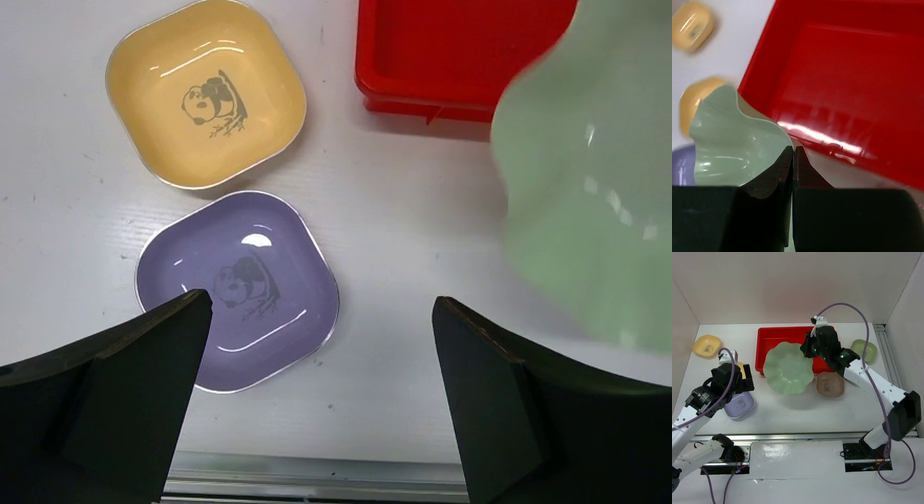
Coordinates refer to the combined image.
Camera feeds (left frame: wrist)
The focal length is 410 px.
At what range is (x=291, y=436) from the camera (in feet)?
1.17

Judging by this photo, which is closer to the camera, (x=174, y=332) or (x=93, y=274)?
(x=174, y=332)

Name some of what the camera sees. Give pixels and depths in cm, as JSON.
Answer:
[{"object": "lavender dish", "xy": [236, 288], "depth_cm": 35.7}, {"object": "yellow dish", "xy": [204, 90], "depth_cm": 36.2}]

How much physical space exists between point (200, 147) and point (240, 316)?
5.95 inches

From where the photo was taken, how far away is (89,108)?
355mm

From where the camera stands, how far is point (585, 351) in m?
0.38

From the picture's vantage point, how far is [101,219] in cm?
35.1

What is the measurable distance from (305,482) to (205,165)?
0.967 feet

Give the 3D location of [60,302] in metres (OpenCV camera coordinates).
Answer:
(-0.233, 0.039, 0.345)

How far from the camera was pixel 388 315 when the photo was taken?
1.207 feet

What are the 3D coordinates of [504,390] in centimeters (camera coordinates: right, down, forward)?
(3.5, 2.8, 8.6)

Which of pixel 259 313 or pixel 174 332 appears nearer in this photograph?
pixel 174 332

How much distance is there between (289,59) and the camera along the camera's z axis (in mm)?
373

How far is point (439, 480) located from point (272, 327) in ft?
0.67

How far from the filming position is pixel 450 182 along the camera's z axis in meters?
0.38

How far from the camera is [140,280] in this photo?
1.044 feet

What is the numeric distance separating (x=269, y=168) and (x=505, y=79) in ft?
0.78

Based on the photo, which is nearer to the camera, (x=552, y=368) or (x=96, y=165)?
(x=552, y=368)
